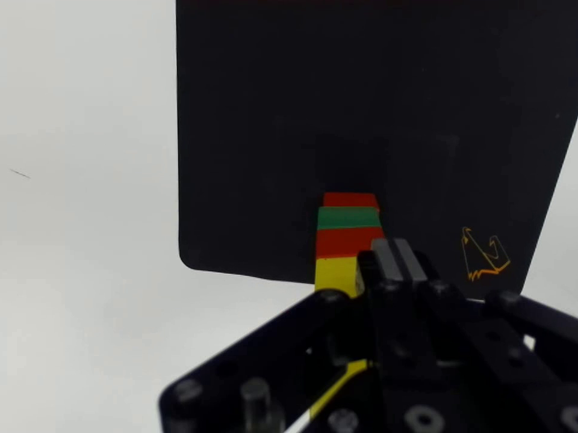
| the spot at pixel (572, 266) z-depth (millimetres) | 434 |
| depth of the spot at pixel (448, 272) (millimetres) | 447 |
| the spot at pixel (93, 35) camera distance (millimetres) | 404 |
